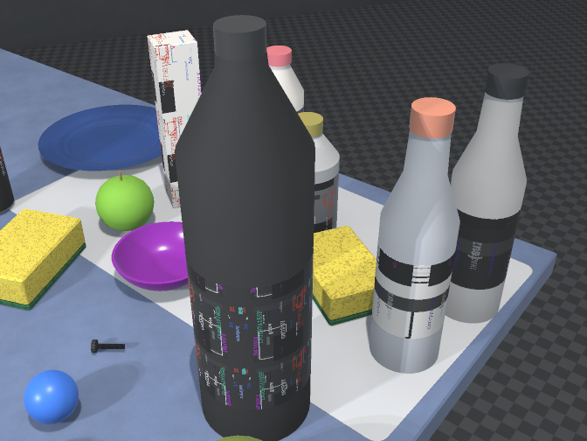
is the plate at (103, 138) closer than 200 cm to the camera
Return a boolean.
true
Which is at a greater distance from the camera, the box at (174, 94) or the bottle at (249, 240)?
the box
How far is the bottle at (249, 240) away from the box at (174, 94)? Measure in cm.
~34.9 cm
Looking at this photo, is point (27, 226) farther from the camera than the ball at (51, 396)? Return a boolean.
true
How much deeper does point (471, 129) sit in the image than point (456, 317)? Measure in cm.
~197.1 cm
